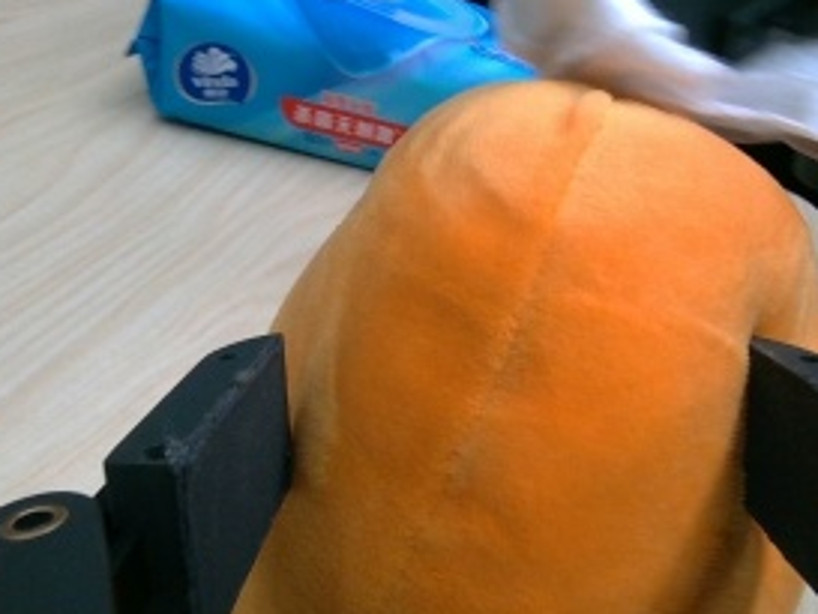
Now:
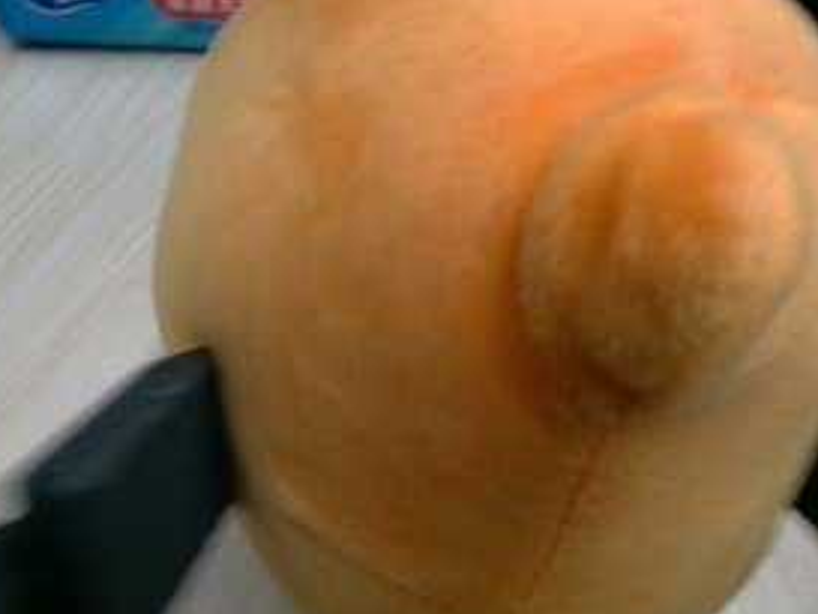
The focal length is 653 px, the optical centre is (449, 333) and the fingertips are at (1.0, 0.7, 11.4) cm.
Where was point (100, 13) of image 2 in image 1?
[237, 111]
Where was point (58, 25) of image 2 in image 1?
[200, 112]
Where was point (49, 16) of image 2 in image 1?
[194, 104]
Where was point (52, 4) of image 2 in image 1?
[200, 96]
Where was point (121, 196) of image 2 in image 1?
[211, 279]
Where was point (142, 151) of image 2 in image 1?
[239, 240]
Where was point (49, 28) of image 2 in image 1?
[191, 112]
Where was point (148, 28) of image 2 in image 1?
[273, 130]
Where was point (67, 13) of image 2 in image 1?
[210, 105]
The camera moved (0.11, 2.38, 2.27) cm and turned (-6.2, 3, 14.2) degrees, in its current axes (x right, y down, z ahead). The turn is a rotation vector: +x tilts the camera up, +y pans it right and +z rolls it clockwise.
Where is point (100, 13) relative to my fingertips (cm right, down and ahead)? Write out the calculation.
Same point in image 1: (237, 111)
Lens distortion: small
With the camera's turn undone = (237, 111) rotated by (6.2, -3, -14.2) degrees = (129, 92)
Shift in y = 92 - 13 = 79 px
Pixels from centre = 92 - 333 = -241 px
Depth = (focal length * move down - pixels from centre * move ahead) / shift = (653 * 2.38 - (-241) * 2.27) / 79 = (1554.14 - (-547.07)) / 79 = 2101.21 / 79 = 26.6 cm
Right of the camera: about -14.4 cm
Down from the camera: about -13.2 cm
Offset = (right, down, depth) - fingertips = (-14.4, -13.2, 26.6) - (1.0, 0.7, 11.4) = (-15.4, -13.9, 15.2) cm
If I closed now, would that point be between the fingertips? no
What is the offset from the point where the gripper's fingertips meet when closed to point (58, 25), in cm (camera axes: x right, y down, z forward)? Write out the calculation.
Same point in image 1: (200, 112)
Lens distortion: small
With the camera's turn undone = (200, 112) rotated by (6.2, -3, -14.2) degrees = (90, 102)
Shift in y = 102 - 25 = 77 px
Pixels from centre = 102 - 333 = -231 px
Depth = (focal length * move down - pixels from centre * move ahead) / shift = (653 * 2.38 - (-231) * 2.27) / 77 = (1554.14 - (-524.37)) / 77 = 2078.51 / 77 = 27.0 cm
Right of the camera: about -16.4 cm
Down from the camera: about -12.8 cm
Offset = (right, down, depth) - fingertips = (-16.4, -12.8, 27.0) - (1.0, 0.7, 11.4) = (-17.4, -13.5, 15.6) cm
If I closed now, would that point be between the fingertips? no
